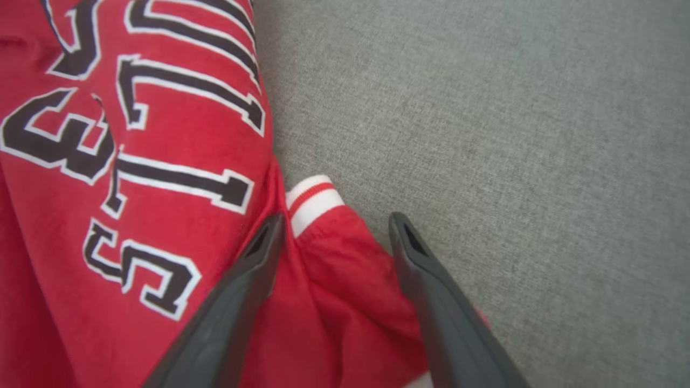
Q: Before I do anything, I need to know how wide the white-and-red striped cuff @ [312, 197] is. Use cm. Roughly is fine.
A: 2 cm
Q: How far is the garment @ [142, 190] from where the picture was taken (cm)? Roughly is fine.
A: 8 cm
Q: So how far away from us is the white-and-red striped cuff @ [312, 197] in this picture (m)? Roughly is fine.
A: 0.09 m
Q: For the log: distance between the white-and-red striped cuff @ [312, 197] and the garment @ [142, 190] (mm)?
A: 52 mm
